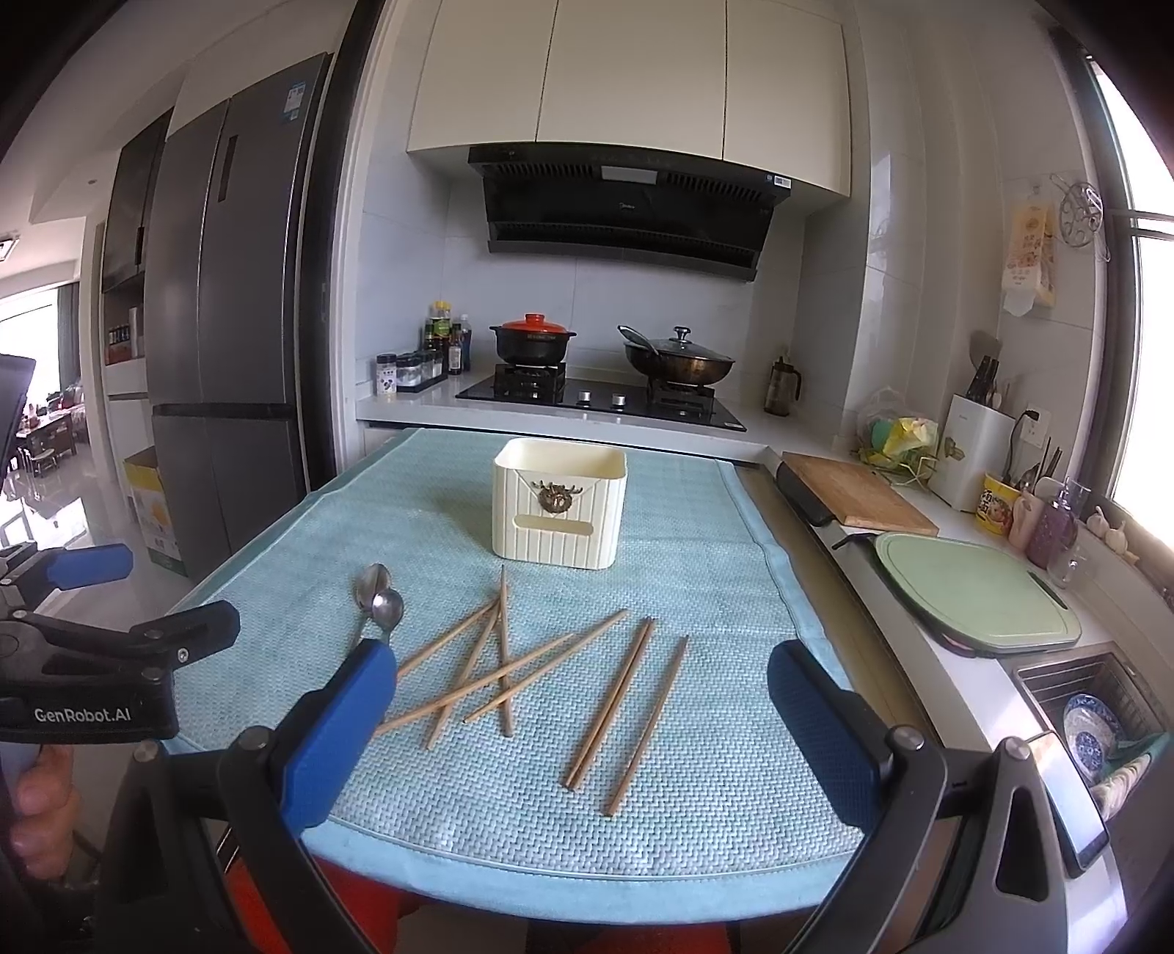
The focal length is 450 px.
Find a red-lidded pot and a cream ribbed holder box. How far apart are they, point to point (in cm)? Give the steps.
Red-lidded pot: pixel (536, 343), depth ≈ 120.1 cm
Cream ribbed holder box: pixel (556, 492), depth ≈ 53.5 cm
Offset in the image plane ≈ 45.3 cm
Depth offset = 120.1 − 53.5 = 66.6 cm
Straight-line distance = √(offset in the image plane² + depth offset²) = √(45.3² + 66.6²) = 80.5 cm
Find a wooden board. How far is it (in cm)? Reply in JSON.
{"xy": [858, 494], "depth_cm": 69.9}
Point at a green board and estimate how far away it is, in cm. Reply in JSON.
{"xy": [931, 568], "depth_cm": 48.6}
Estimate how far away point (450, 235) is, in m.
1.372
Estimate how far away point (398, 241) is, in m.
1.069
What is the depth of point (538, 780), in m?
0.299
